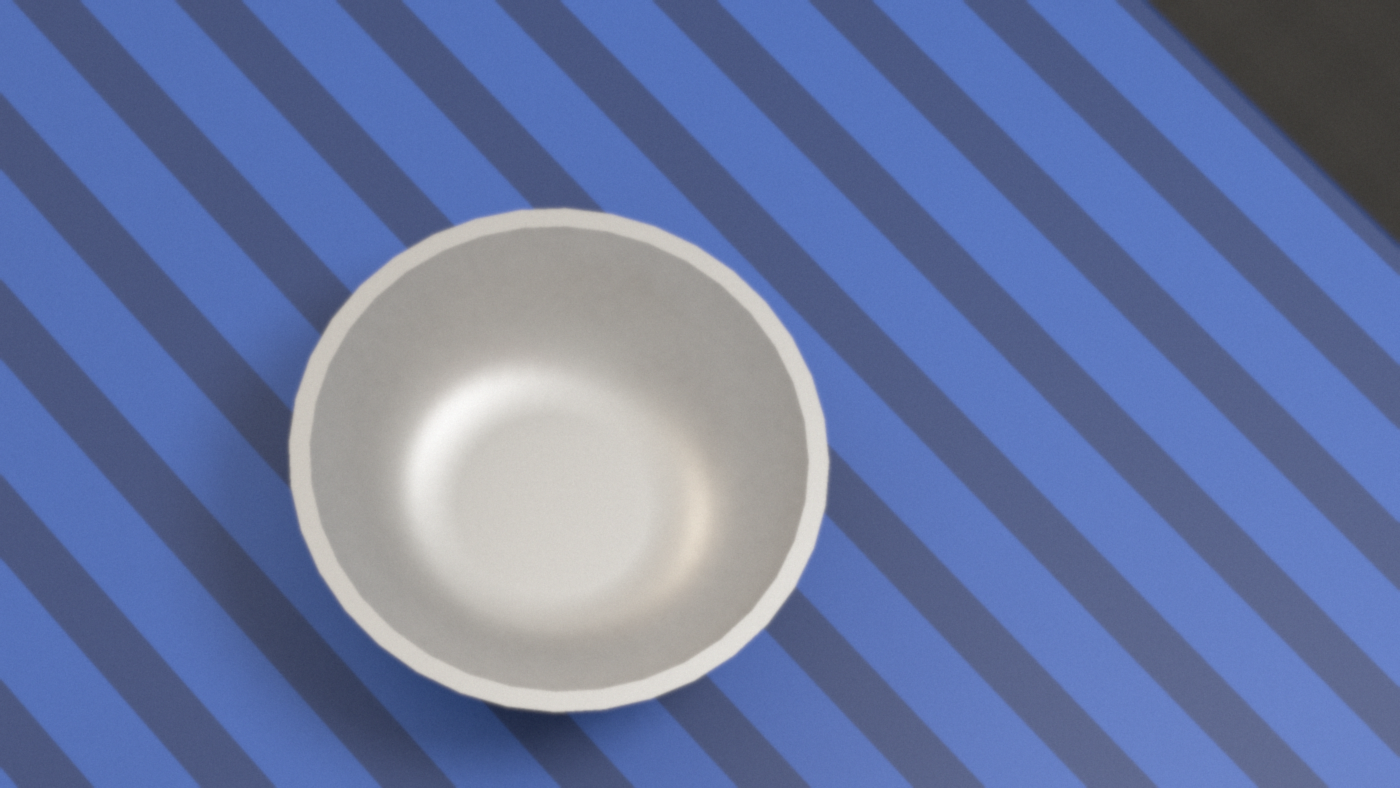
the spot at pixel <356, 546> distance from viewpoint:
49.2 cm.
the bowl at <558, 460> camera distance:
51.1 cm.
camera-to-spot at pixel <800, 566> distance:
48.4 cm.
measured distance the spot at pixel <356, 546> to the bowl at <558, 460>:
3.8 cm.
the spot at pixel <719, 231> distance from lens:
53.3 cm.
